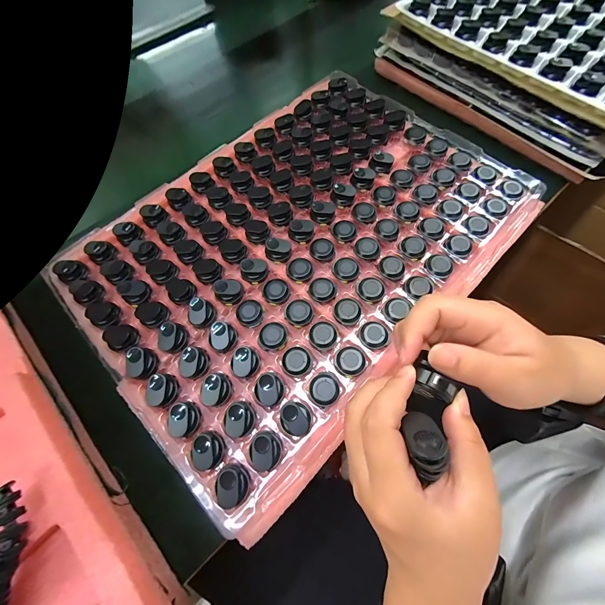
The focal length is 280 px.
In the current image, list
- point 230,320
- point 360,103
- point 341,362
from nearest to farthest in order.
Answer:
point 341,362
point 230,320
point 360,103

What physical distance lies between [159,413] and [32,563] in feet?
0.366

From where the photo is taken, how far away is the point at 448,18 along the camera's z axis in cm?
39.8

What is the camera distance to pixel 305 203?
1.171 feet

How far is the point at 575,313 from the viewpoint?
1.688ft

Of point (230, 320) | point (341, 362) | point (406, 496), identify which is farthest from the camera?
point (230, 320)

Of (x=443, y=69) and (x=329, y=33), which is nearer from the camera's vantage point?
(x=443, y=69)

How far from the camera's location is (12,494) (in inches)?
6.93

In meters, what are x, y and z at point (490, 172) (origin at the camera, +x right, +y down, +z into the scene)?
(0.241, -0.167, 0.361)

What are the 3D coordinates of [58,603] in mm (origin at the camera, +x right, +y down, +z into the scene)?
(-150, 186, 174)

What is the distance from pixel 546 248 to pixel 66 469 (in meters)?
0.692

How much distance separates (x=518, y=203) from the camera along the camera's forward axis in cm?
33.9

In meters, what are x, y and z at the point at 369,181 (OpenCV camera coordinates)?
(0.085, -0.155, 0.361)

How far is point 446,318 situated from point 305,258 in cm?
18.4

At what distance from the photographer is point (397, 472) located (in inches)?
5.54

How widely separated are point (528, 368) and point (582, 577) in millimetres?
130

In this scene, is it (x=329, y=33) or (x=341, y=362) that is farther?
(x=329, y=33)

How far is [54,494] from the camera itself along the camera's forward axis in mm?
185

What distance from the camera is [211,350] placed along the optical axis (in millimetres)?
288

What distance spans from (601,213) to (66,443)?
1.121 metres

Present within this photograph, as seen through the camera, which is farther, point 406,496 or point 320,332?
point 320,332

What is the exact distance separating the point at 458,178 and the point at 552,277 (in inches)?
12.34

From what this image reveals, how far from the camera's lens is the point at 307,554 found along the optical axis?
475 mm
